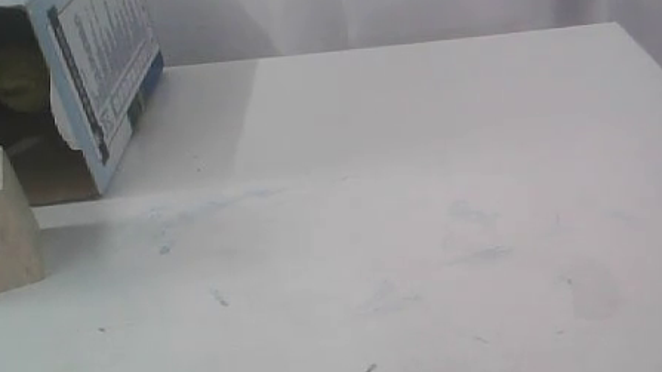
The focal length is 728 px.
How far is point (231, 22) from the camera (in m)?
0.732
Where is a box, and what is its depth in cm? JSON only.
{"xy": [99, 28], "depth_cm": 54.7}
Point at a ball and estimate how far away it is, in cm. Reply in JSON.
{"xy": [18, 73], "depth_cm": 45.4}
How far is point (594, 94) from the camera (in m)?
0.607
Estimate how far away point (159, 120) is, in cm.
63.4
